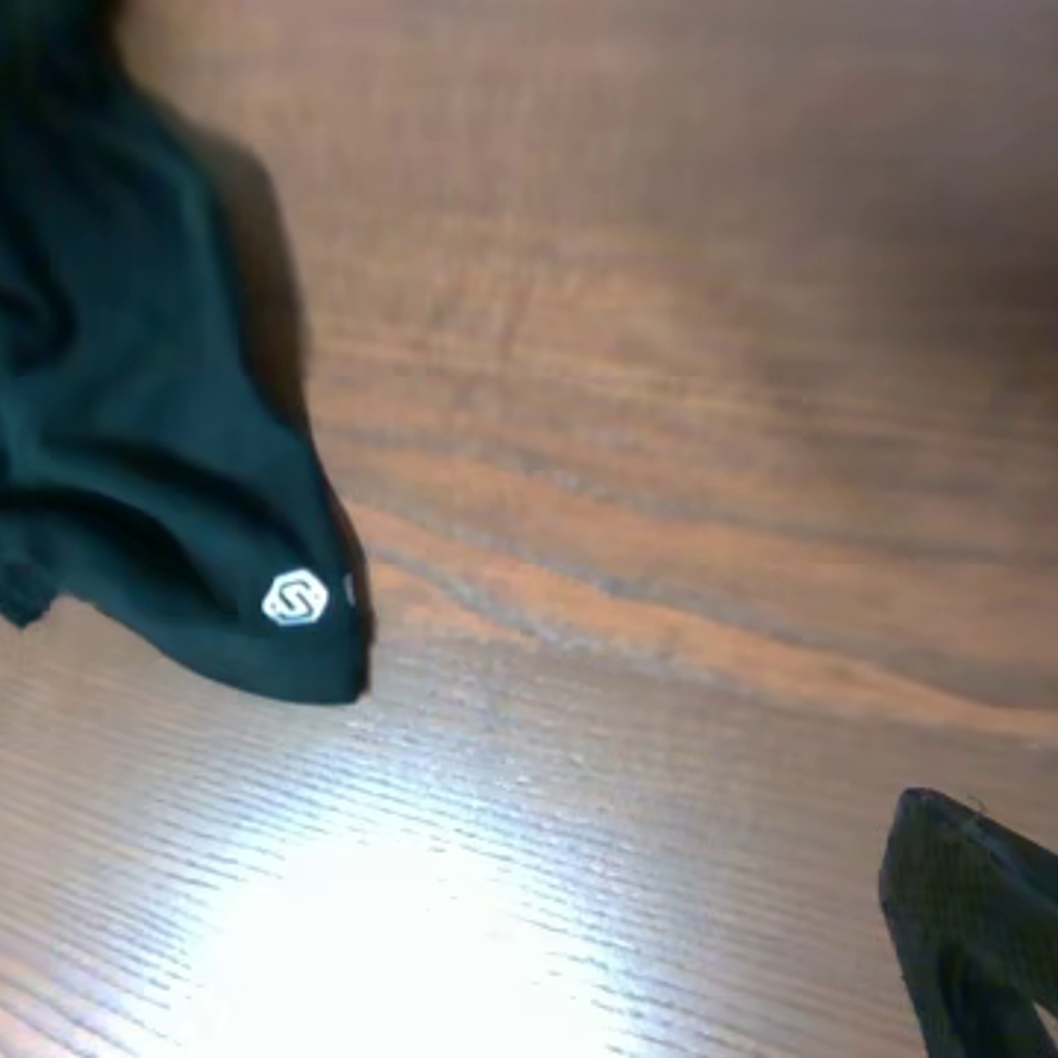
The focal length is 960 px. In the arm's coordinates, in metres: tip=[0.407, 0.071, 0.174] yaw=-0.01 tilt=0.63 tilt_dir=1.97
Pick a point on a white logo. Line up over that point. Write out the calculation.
White logo: pixel (298, 592)
Going straight down, the gripper lands at: (602, 734)
Gap right in the image ≈ -0.088 m
Gap up in the image ≈ 0.042 m
Image right, in the arm's axes = (cos(yaw), sin(yaw)) = (cos(-0.01), sin(-0.01)) = (1.000, -0.010)
Image up, in the arm's axes = (-sin(yaw), cos(yaw)) = (0.010, 1.000)
Move = gap right × image right + gap up × image up = -0.088 × (1.000, -0.010) + 0.042 × (0.010, 1.000) = (-0.088, 0.043) m
Target = tip + move = (0.407, 0.071) + (-0.088, 0.043) = (0.319, 0.114) m
Distance to move = √((-0.088)² + 0.043²) = 0.098 m
Already lined up (within 0.02 m)? 0.098 ≥ 0.02, so no
